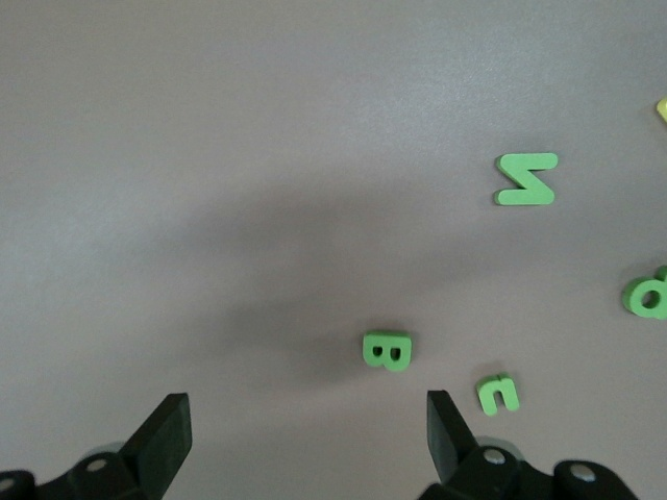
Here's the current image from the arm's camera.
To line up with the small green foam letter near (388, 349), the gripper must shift right.
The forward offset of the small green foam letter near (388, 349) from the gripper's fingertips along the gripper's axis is ten centimetres.
